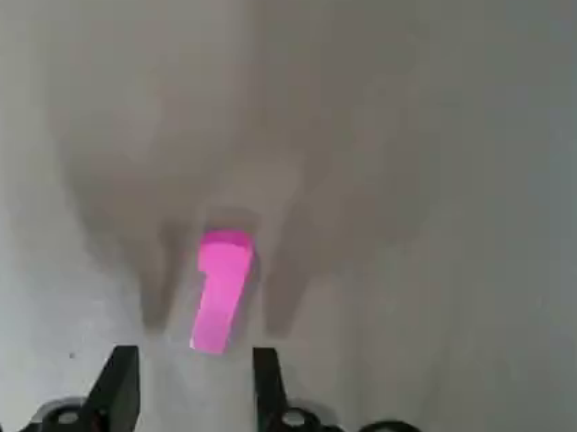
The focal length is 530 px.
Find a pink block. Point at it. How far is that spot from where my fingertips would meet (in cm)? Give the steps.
Where the fingertips would meet: at (196, 374), depth ≈ 15.6 cm
Pink block: at (227, 250), depth ≈ 15.6 cm
Ahead = object depth - fingertip depth = 15.6 - 15.6 = 0.0 cm
Right of the fingertips ≈ 0.9 cm
Down from the fingertips ≈ -3.7 cm
Straight-line distance = sqrt(ahead^2 + right^2 + down^2) = sqrt(0.0^2 + 0.9^2 + (-3.7)^2) = 3.8 cm
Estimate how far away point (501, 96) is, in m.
0.149
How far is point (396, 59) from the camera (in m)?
0.148
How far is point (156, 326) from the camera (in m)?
0.174
